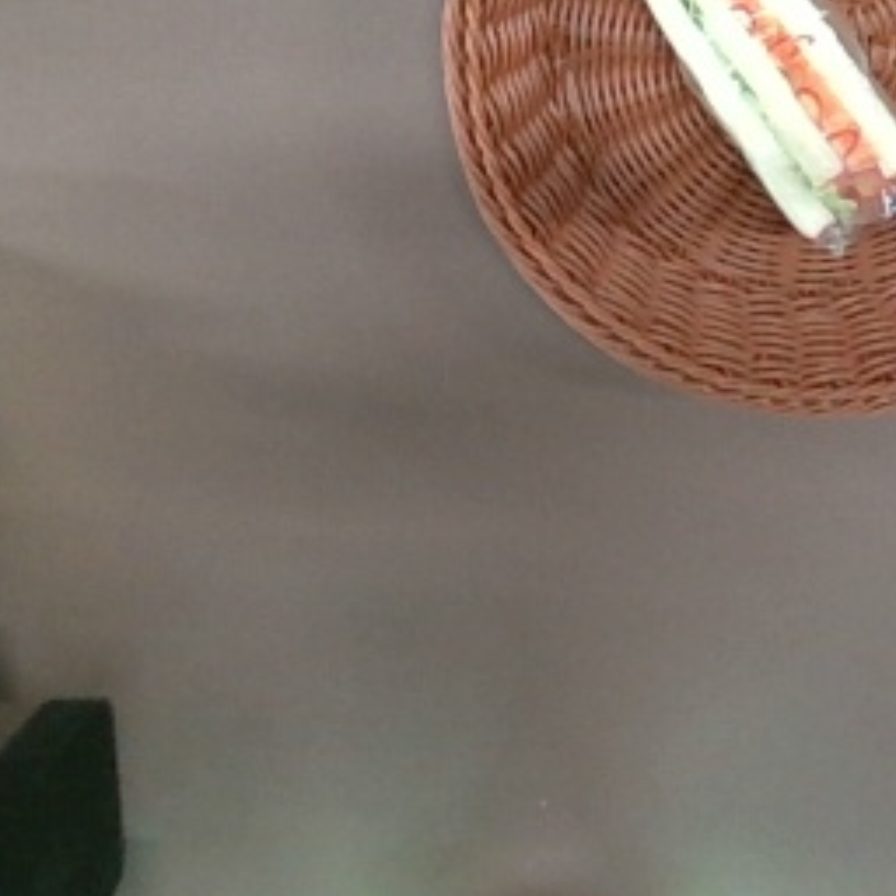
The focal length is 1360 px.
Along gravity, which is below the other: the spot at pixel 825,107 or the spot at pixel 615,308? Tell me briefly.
The spot at pixel 615,308 is lower.

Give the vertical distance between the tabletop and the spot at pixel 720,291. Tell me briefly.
It's 1.7 centimetres up.

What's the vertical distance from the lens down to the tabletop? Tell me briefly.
It's 57.3 centimetres up.

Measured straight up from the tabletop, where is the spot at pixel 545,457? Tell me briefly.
It's 0.0 centimetres up.

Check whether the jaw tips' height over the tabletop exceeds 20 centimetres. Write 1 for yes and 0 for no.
1

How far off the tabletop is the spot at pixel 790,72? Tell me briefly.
Its height is 9.8 centimetres.

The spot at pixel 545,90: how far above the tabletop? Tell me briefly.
It's 1.8 centimetres up.

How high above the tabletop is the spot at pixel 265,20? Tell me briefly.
It's 0.0 centimetres up.

